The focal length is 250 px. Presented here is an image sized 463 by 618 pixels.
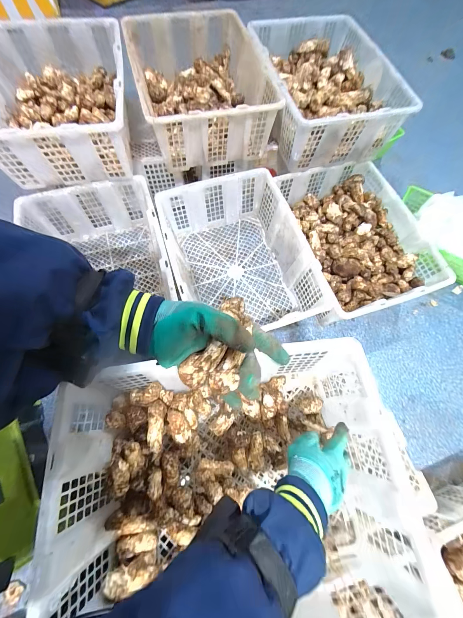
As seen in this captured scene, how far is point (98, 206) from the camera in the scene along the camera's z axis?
29.34 inches

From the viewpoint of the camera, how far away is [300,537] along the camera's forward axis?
0.238 m

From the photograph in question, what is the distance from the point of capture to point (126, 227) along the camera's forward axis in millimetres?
826

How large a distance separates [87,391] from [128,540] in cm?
25.5

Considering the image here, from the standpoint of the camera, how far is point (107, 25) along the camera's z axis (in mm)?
617

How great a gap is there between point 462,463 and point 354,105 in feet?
3.220

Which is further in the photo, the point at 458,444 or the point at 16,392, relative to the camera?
the point at 458,444

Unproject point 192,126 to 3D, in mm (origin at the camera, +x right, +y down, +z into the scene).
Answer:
(-95, -442, 609)

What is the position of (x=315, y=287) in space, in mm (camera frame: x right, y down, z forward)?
(220, -56, 655)

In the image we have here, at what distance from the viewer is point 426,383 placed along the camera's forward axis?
27.47 inches

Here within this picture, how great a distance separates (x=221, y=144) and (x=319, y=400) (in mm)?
681

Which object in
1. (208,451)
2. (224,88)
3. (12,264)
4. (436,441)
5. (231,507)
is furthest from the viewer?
(224,88)

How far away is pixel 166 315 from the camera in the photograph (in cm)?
25.5

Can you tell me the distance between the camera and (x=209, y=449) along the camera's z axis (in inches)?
18.98

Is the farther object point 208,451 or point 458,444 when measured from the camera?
point 458,444

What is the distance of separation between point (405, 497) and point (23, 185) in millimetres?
1013

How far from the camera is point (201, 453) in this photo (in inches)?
18.90

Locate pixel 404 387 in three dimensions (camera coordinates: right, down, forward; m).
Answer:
(0.479, 0.218, 0.694)

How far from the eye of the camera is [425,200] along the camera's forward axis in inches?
33.01

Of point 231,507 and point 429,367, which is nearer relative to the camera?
point 231,507

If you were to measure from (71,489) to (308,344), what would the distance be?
411mm

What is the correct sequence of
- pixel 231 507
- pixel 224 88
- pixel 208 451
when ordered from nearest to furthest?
pixel 231 507 → pixel 208 451 → pixel 224 88

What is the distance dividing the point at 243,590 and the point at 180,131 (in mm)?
801
